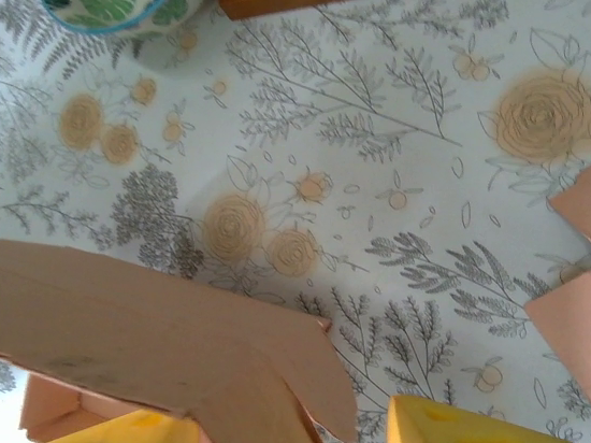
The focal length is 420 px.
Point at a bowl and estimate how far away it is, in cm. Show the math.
Pixel: (135, 18)
Edge pixels: (55, 19), (185, 19)
Apparent size = 185 - 55 = 130 px
Actual size ≈ 7.3 cm
Distance = focal length × actual size / apparent size = 420 × 7.3 / 130 = 23.6 cm
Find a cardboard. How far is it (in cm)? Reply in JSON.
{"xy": [581, 317], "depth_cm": 18.6}
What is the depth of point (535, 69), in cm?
20.4
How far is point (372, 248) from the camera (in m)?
0.227
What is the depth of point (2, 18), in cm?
33.3
